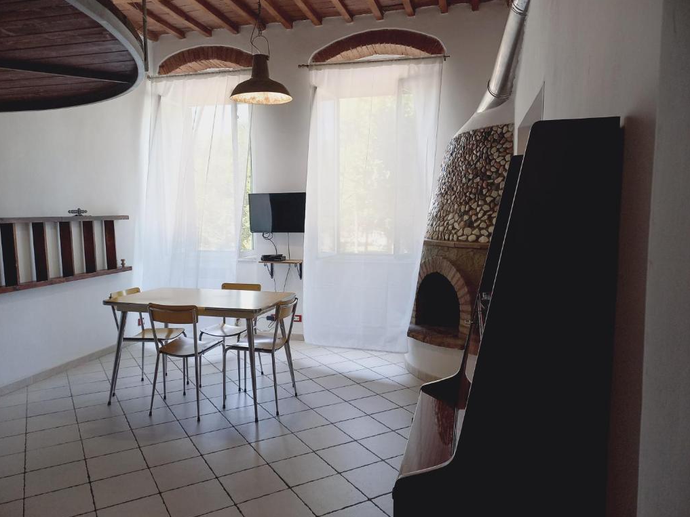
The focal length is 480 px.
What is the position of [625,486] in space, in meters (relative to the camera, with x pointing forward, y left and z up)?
(1.12, -0.65, -0.53)

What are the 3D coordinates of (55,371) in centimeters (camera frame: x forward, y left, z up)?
(428, 258, -101)

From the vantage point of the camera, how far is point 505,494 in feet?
4.05

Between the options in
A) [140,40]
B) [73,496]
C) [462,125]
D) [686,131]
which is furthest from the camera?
[462,125]

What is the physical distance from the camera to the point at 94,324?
475 cm

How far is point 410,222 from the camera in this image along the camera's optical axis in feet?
15.2

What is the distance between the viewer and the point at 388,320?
478cm

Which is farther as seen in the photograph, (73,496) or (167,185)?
(167,185)

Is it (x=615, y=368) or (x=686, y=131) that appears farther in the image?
(x=615, y=368)

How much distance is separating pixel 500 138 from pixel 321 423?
2431mm

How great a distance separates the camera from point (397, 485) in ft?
4.44

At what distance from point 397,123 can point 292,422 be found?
290cm

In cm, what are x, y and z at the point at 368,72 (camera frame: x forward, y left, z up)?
(470, -23, 183)

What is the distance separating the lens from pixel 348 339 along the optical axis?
494 centimetres

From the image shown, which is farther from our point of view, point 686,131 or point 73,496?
point 73,496

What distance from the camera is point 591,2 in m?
1.47

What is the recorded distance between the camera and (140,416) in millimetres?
3360

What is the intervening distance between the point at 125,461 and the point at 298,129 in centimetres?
353

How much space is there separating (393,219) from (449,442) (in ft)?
10.2

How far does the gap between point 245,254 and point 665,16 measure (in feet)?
15.7

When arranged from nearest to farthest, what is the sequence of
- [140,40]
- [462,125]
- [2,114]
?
1. [140,40]
2. [2,114]
3. [462,125]

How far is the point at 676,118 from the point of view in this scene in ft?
3.10

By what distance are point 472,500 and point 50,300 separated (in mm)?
4217
